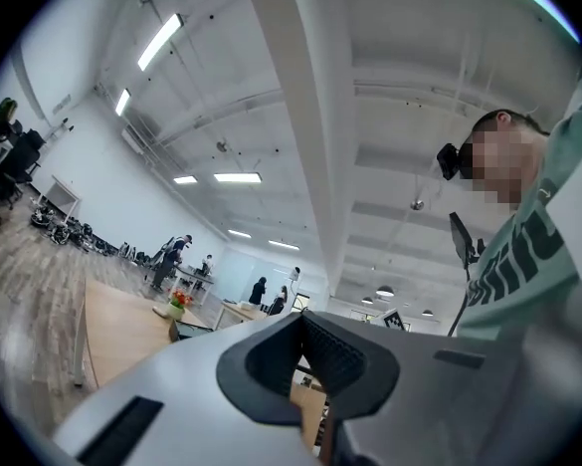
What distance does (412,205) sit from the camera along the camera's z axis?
1798 millimetres

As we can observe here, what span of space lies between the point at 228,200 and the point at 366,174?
510.3 cm

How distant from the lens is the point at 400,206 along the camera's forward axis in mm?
2924

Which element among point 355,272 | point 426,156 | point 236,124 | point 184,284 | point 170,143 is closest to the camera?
point 426,156

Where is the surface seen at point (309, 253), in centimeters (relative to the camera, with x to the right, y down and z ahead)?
(77.4, 84.1, 608.8)

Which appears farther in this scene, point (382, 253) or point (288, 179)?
point (382, 253)

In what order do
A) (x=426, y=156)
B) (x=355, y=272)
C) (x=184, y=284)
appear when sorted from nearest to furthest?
1. (x=426, y=156)
2. (x=184, y=284)
3. (x=355, y=272)

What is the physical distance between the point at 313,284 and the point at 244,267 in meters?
3.004

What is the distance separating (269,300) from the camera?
542.3cm

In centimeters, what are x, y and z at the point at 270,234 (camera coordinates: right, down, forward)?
(-94.0, 6.7, 671.5)

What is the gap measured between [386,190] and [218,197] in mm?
5898

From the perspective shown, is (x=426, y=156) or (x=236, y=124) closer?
(x=426, y=156)

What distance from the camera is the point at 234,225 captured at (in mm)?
7040

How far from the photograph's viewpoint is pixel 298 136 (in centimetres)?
96.6

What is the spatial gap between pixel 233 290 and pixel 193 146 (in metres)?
5.266

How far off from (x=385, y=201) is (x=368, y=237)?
5.533 ft

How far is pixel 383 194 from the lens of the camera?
2868 millimetres

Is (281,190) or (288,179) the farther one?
(281,190)

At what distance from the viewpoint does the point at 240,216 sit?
679.7 centimetres

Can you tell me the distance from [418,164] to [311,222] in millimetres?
3518

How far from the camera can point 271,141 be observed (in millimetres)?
2762

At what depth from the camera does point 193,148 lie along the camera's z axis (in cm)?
359.6

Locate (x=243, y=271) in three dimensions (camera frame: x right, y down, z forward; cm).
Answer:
(-203.0, 162.1, 613.3)
